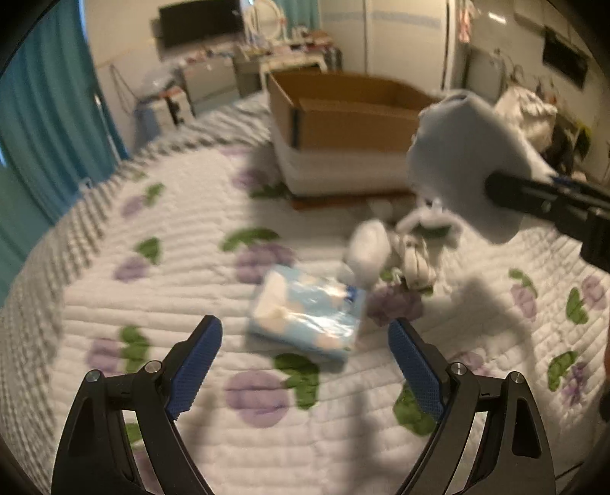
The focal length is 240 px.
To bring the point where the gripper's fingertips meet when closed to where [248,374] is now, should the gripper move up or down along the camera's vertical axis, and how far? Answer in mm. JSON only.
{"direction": "down", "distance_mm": 47}

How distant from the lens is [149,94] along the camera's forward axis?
1045mm

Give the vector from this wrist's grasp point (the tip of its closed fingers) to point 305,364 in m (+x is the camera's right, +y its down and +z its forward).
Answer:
(0.002, 0.041, 0.020)

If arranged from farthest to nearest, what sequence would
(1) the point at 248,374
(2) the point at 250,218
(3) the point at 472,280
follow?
(2) the point at 250,218
(3) the point at 472,280
(1) the point at 248,374

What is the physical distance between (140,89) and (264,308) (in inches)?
77.26

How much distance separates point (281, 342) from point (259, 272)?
0.197ft

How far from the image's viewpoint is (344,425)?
0.120m

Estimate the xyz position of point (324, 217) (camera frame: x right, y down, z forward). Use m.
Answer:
(0.022, -0.038, 0.231)

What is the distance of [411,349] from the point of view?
8.4cm

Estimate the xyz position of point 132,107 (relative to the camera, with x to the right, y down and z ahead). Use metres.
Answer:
(-1.286, -1.128, 1.153)

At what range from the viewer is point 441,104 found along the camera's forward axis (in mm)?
91

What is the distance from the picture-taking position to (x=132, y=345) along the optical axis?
0.447 ft

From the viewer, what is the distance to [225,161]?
0.279 meters

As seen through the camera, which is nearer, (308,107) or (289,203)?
(308,107)

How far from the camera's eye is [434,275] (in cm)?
17.4

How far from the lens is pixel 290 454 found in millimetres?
108

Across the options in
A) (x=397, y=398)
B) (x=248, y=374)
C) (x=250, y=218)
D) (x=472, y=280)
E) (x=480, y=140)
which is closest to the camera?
(x=480, y=140)

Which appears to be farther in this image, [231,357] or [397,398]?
[231,357]

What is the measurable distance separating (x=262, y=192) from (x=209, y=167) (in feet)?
0.299

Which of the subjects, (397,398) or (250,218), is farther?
(250,218)

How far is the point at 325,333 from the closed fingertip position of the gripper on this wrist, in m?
0.026

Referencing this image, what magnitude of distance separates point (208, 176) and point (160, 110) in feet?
4.608

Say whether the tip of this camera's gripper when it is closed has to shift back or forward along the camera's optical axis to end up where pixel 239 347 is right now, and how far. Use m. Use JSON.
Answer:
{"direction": "forward", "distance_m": 0.026}

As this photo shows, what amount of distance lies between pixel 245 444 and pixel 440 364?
12.7 centimetres

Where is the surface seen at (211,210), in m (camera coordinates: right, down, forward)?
(-0.094, -0.047, 0.229)

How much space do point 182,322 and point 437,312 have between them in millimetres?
197

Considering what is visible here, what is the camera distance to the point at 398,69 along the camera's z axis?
156.1cm
